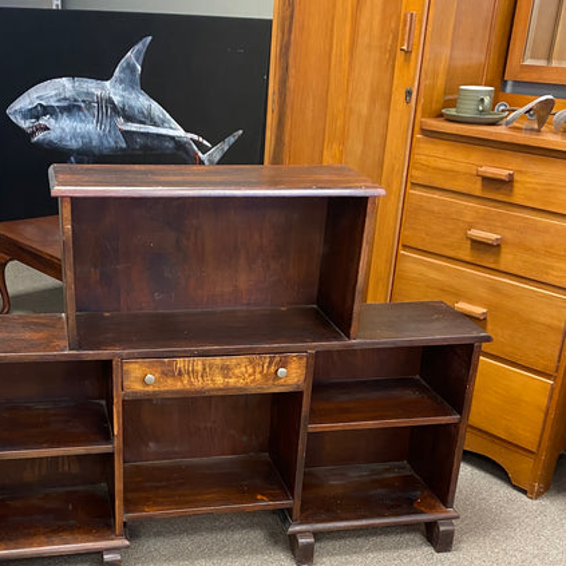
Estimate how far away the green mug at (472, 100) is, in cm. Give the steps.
Endpoints: (456, 100), (493, 100)
Actual size ≈ 11.4 cm
Size in the image = 493 - 456 = 37 px
Focal length ≈ 790 px
Depth = focal length × actual size / size in the image = 790 × 11.4 / 37 = 243.4 cm
